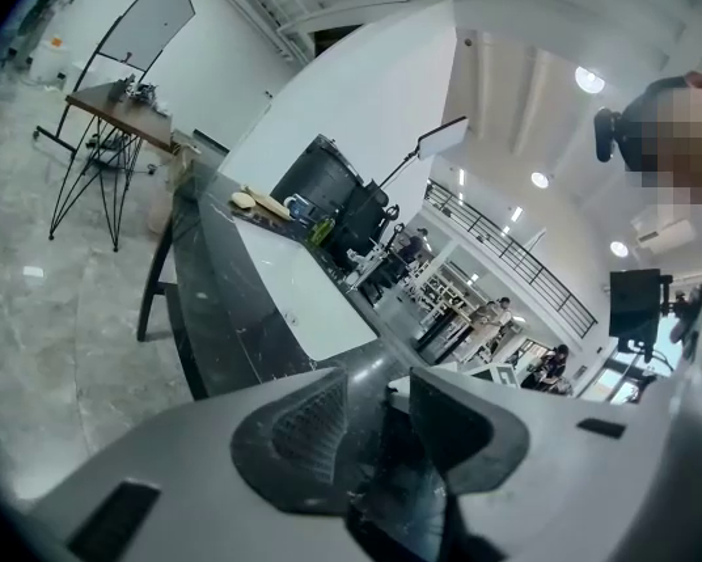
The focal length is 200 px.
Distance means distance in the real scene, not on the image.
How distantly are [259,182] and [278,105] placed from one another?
490 mm

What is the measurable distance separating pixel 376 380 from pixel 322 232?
0.605m

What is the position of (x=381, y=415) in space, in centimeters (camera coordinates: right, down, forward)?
(4.5, 22.6, 29.3)

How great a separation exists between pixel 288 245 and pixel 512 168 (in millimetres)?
6835

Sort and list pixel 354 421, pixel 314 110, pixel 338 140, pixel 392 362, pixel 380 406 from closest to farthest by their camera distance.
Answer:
pixel 354 421, pixel 380 406, pixel 392 362, pixel 314 110, pixel 338 140

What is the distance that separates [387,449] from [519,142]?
7.067m

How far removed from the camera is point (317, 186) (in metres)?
1.531

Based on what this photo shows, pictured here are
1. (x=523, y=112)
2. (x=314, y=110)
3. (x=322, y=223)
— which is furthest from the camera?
(x=523, y=112)

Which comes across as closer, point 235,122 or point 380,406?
point 380,406

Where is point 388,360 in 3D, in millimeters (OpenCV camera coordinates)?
(89, 200, 467)

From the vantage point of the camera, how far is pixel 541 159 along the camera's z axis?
336.2 centimetres

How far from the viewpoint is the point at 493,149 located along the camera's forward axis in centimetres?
439.4

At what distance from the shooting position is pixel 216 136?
3.141m

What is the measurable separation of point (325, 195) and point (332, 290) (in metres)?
1.246

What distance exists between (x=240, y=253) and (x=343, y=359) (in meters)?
0.289

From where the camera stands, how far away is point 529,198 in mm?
4039

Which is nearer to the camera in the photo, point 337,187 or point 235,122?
point 337,187

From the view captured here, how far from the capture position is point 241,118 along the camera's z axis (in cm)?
315.1

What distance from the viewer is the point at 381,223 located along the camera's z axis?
2.225 m

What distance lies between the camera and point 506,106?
10.114ft

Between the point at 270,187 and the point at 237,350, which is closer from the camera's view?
the point at 237,350

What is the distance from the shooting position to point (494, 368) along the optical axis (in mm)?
215

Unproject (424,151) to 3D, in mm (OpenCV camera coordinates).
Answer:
(540, -993, 1255)
